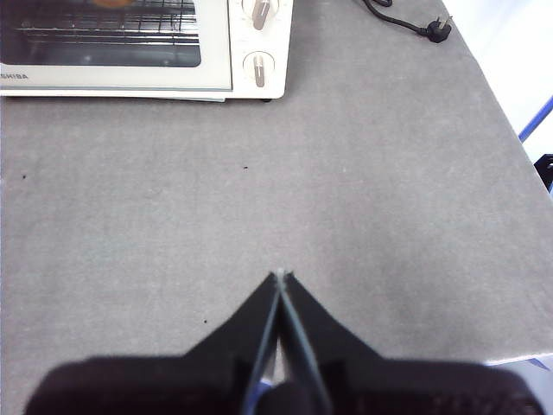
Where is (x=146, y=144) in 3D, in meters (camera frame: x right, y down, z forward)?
(-0.166, -0.074, 0.473)

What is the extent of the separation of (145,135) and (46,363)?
0.267 meters

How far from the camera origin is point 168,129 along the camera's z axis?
0.489m

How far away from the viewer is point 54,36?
484 millimetres

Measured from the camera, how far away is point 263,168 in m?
0.475

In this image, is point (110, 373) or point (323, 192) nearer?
point (110, 373)

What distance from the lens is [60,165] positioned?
446 mm

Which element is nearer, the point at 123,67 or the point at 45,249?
the point at 45,249

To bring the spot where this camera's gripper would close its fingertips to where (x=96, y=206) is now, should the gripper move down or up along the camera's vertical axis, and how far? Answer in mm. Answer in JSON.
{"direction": "up", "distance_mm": 26}

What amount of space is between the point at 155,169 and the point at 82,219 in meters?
0.095

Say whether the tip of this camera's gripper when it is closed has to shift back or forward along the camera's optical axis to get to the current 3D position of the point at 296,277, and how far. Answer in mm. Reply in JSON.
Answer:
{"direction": "forward", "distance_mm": 276}

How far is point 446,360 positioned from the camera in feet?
1.256

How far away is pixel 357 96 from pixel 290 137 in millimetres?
126

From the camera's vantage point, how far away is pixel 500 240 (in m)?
0.457

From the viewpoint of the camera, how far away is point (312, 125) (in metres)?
0.517

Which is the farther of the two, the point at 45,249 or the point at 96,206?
the point at 96,206

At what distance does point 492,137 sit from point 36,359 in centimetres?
59.1

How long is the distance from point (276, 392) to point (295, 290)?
0.027 metres

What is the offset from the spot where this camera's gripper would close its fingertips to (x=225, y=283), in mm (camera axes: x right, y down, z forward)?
(-59, 53, 265)

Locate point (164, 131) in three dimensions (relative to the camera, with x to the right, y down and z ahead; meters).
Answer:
(-0.148, -0.093, 0.486)

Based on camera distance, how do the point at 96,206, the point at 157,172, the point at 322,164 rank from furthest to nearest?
the point at 322,164
the point at 157,172
the point at 96,206

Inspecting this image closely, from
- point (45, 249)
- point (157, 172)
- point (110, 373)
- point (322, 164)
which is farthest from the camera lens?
point (322, 164)

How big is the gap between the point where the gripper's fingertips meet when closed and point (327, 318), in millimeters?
38

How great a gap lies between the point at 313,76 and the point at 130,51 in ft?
0.803

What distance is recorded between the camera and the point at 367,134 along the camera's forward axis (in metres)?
0.520

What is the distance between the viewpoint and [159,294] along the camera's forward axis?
386 millimetres

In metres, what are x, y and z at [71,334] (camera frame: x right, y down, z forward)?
(-0.195, 0.118, 0.360)
